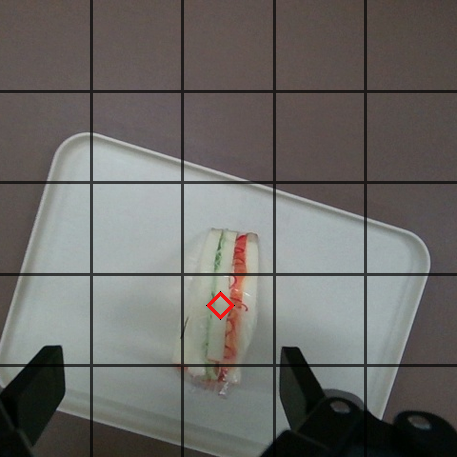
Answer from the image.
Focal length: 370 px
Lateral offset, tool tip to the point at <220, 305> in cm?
For the point at <220, 305>: 3 cm to the right.
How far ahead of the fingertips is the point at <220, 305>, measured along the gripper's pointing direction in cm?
15 cm forward.
